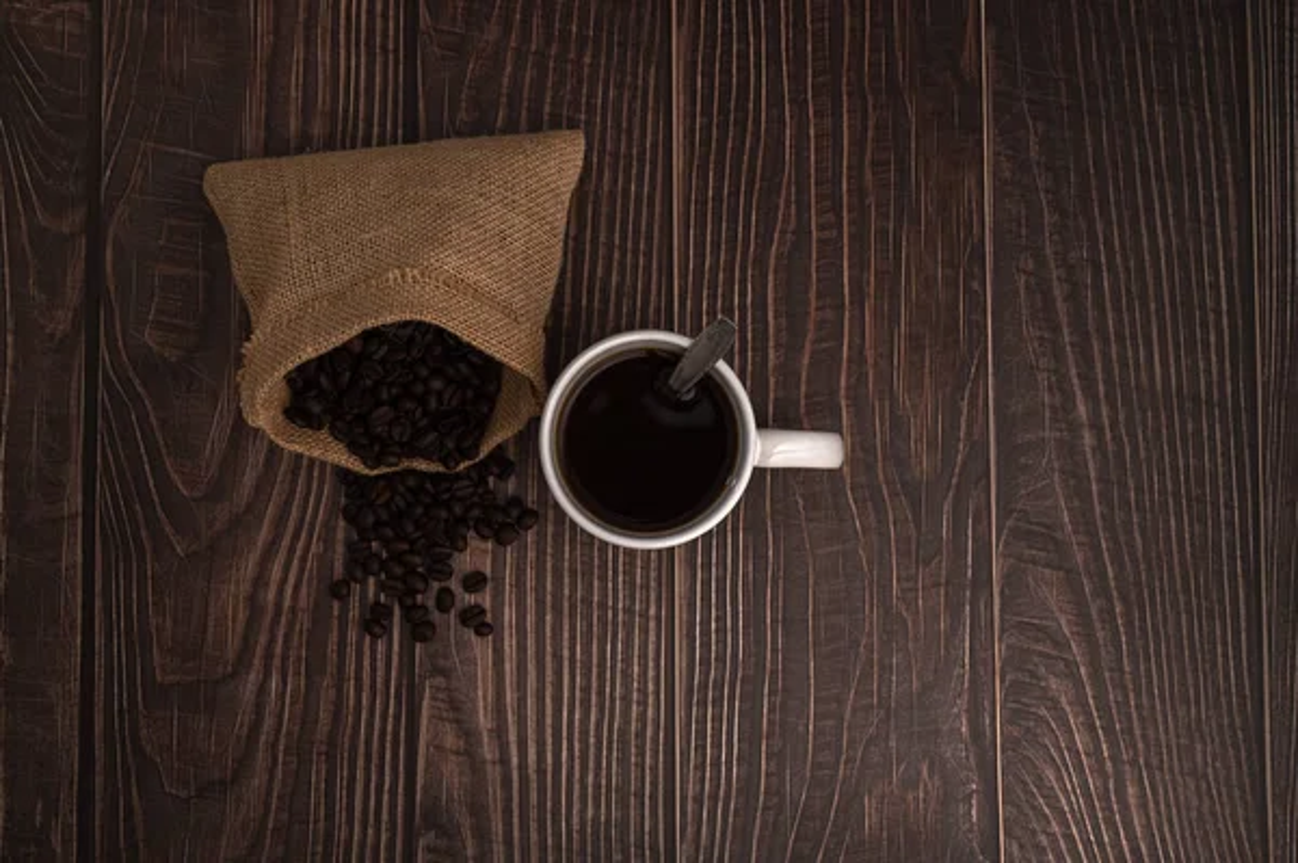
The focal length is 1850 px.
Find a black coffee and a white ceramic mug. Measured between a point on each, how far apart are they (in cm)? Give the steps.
Black coffee: at (647, 446), depth: about 73.0 cm
White ceramic mug: at (747, 442), depth: about 71.2 cm
Offset across the image: about 3.8 cm
Depth offset = 73.0 - 71.2 = 1.8 cm
Total distance = sqrt(offset across the image^2 + depth offset^2) = sqrt(3.8^2 + 1.8^2) = 4.2 cm
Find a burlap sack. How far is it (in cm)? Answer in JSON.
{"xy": [399, 258], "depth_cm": 72.7}
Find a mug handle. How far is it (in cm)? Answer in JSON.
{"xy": [799, 448], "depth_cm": 72.1}
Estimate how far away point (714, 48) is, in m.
0.790
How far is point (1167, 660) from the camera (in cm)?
78.9
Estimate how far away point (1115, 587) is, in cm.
78.9
